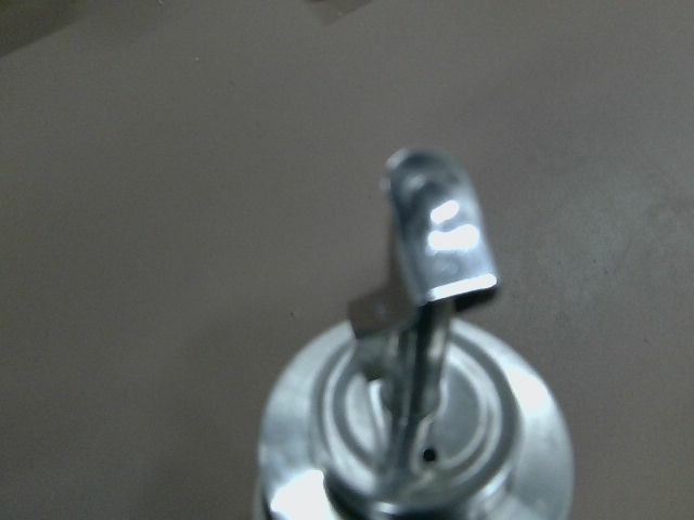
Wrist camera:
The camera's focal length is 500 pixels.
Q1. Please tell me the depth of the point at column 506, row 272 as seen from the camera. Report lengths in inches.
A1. 14.0in

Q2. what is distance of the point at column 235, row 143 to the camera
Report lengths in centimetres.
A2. 35.8cm

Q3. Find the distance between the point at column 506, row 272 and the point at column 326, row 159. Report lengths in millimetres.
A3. 151mm

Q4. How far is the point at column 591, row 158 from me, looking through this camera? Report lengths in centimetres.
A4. 37.5cm

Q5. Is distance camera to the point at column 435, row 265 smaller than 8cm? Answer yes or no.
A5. no

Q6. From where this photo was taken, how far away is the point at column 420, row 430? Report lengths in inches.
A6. 6.4in

